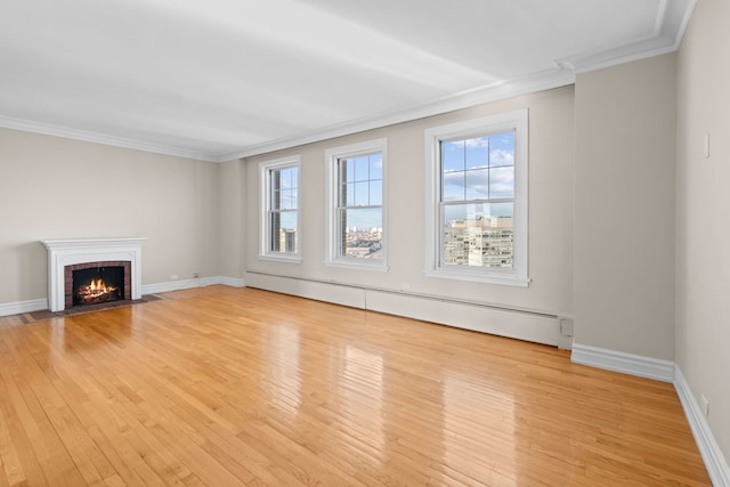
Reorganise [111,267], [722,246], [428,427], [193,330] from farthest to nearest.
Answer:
1. [111,267]
2. [193,330]
3. [428,427]
4. [722,246]

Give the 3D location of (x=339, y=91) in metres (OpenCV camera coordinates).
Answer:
(-0.28, -1.66, 4.12)

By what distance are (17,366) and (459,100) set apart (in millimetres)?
5038

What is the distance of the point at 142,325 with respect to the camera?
15.3 feet

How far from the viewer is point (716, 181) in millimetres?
1952

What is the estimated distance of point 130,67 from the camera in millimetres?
3451

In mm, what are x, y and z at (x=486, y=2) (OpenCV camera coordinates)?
(806, -1597, 2492)

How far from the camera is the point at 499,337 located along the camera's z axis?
13.6 feet

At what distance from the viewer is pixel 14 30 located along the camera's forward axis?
9.16 ft

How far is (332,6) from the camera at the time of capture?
248 cm

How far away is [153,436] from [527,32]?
377cm

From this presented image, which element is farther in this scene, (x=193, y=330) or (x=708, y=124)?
(x=193, y=330)

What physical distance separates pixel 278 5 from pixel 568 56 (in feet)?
8.15

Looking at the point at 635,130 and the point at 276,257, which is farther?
the point at 276,257

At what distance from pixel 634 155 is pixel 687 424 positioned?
6.57 feet

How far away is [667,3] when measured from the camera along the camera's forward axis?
2.50m

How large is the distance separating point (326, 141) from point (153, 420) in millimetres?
4583

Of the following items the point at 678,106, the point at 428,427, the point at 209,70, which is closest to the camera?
the point at 428,427

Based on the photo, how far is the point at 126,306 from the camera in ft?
18.8

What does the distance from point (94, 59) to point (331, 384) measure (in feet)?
11.3

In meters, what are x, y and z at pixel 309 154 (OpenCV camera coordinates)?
(-0.92, -1.48, 6.25)

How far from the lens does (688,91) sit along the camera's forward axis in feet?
8.45
